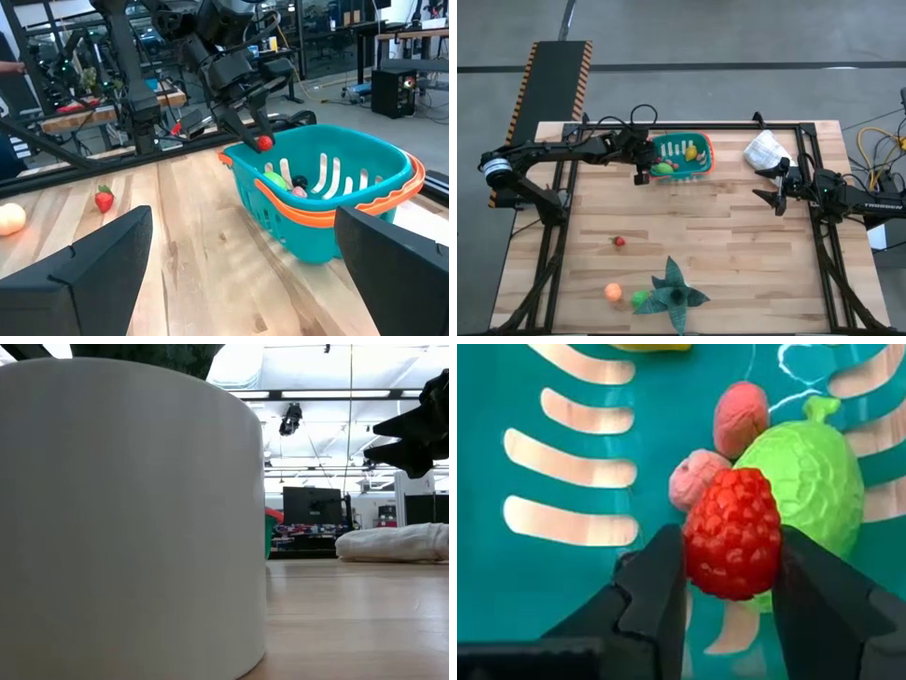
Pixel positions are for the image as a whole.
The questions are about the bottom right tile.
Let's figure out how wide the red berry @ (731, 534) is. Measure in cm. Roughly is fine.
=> 2
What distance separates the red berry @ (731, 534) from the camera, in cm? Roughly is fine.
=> 9
